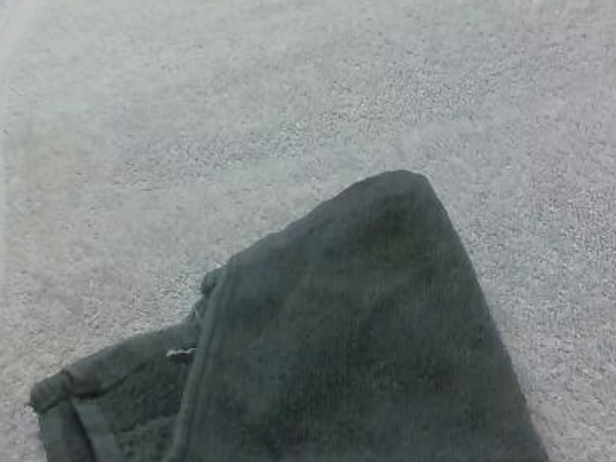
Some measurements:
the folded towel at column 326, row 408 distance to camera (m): 0.268
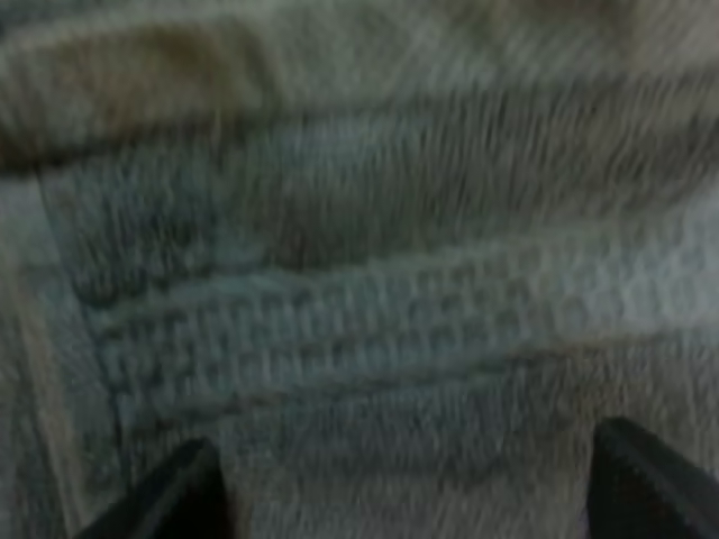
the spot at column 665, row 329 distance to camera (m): 0.151
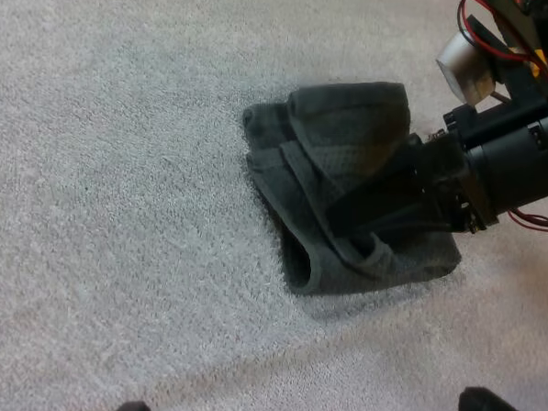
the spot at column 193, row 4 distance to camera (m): 0.393
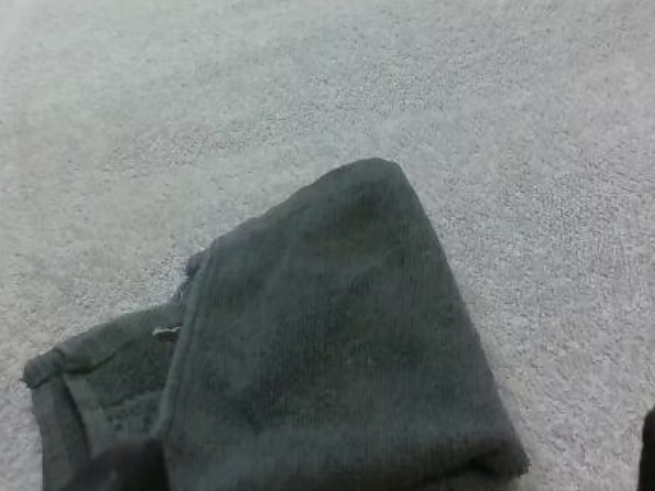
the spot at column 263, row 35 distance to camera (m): 0.428
